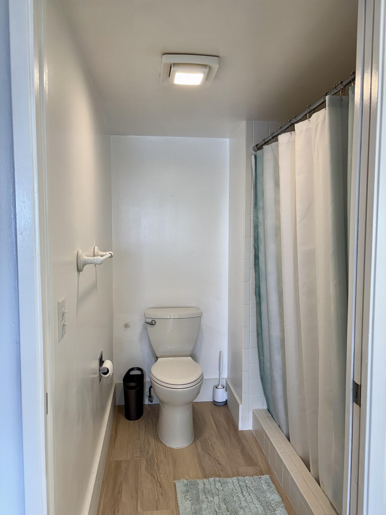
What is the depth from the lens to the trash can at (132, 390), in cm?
292.0
